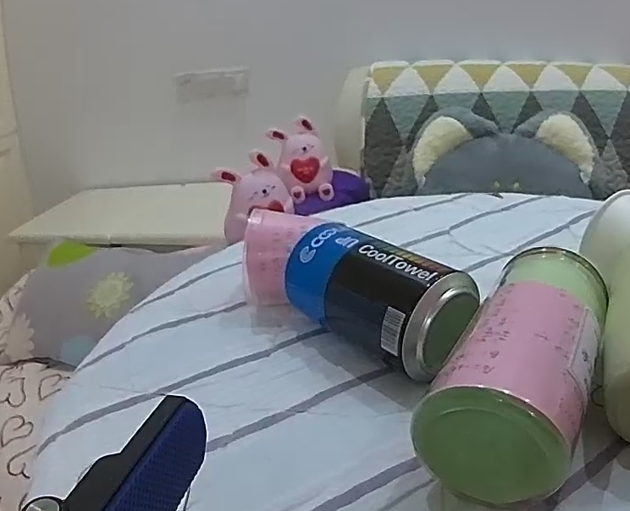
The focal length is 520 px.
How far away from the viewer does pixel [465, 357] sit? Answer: ~0.201m.
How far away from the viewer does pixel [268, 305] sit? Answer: ~0.376m.
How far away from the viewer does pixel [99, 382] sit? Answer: ~0.313m.
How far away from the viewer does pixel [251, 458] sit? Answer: ~0.241m.
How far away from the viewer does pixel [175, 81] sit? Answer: ~1.467m.
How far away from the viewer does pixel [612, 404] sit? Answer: ~0.195m.
